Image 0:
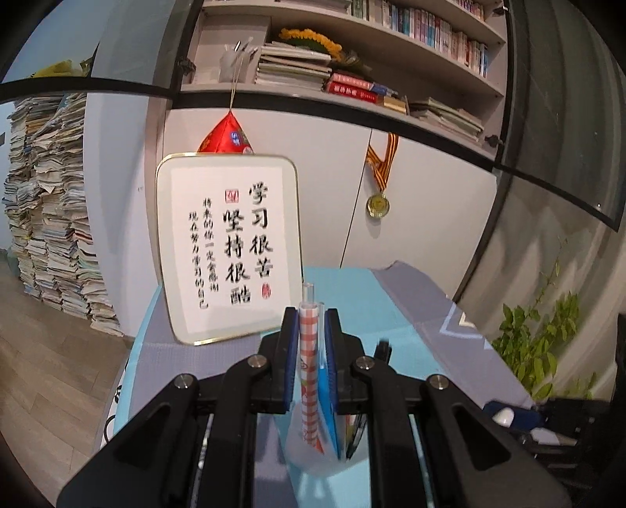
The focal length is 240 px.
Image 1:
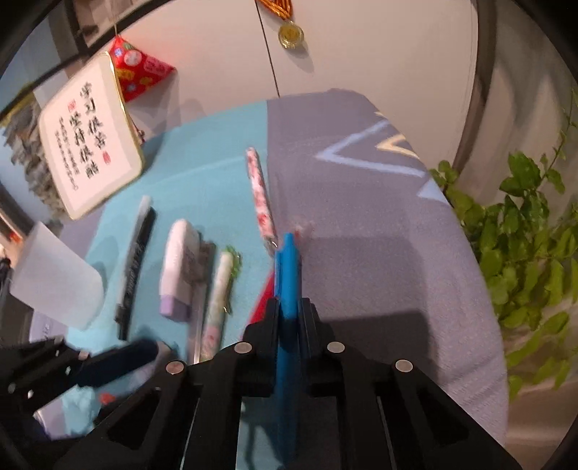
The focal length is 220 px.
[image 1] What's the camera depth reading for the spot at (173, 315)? 125 mm.
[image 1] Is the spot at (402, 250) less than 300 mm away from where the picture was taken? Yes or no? Yes.
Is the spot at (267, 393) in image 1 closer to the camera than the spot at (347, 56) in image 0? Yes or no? Yes.
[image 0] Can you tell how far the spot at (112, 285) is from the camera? 562 mm.
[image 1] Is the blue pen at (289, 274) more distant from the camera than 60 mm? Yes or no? Yes.
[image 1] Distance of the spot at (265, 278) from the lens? 147 mm.
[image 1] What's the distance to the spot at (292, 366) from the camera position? 106 mm.
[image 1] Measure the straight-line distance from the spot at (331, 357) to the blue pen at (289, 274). 62 mm.
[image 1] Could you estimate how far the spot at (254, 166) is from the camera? 203 mm.
